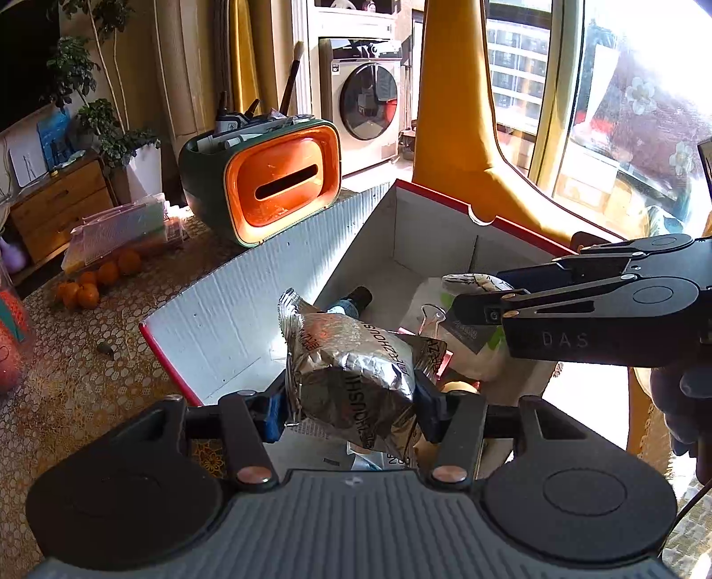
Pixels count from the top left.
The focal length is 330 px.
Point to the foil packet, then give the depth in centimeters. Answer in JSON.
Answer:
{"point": [356, 370], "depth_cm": 11.7}
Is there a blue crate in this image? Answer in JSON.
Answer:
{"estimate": false}
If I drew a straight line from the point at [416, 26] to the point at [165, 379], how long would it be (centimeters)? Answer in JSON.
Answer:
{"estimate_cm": 251.8}
